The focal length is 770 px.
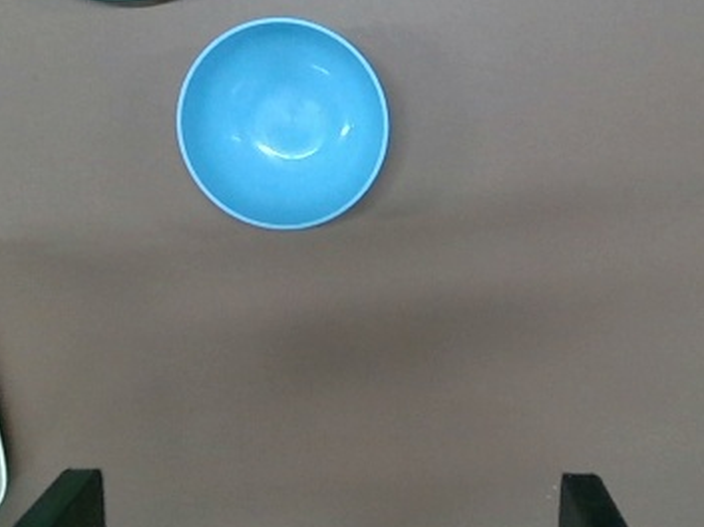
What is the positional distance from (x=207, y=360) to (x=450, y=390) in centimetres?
18.2

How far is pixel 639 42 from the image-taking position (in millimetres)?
508

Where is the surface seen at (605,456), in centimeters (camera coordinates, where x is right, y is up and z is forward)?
(19.2, -14.5, 58.7)

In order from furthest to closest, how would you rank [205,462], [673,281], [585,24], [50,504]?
[205,462], [673,281], [585,24], [50,504]

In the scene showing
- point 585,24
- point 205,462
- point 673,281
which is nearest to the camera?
point 585,24

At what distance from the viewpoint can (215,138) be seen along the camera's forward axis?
0.51 metres

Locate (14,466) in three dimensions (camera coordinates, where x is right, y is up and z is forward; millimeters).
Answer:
(-260, -156, 620)

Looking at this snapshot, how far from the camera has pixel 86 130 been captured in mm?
547

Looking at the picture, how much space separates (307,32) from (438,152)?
12.4 cm

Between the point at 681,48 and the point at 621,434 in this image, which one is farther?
the point at 621,434

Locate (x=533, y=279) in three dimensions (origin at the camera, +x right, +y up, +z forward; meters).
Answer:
(0.132, -0.011, 0.556)

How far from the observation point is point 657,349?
0.56 m

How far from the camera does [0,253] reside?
1.886 ft

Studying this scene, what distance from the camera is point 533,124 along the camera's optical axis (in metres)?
0.53

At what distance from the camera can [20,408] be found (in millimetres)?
607

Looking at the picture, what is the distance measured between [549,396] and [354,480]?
0.530ft

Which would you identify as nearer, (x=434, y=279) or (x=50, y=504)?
(x=50, y=504)

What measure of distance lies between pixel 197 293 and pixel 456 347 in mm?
194

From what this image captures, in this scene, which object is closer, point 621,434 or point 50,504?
point 50,504

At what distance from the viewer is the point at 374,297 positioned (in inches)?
22.31

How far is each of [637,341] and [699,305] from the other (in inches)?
2.02

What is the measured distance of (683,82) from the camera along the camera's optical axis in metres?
0.51

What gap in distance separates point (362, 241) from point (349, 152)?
70mm
